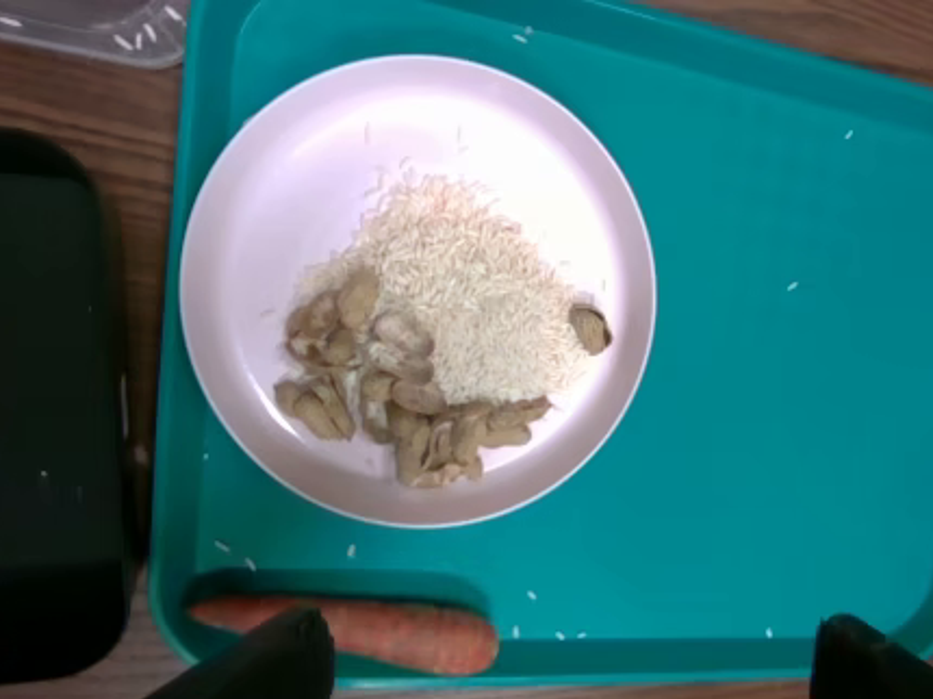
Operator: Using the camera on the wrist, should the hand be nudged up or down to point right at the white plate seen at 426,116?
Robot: Up.
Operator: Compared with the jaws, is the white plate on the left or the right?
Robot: Left.
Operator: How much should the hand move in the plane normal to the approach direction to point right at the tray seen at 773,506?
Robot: 10.3 cm right, 14.1 cm down.
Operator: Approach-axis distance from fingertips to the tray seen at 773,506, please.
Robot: 23.1 cm.
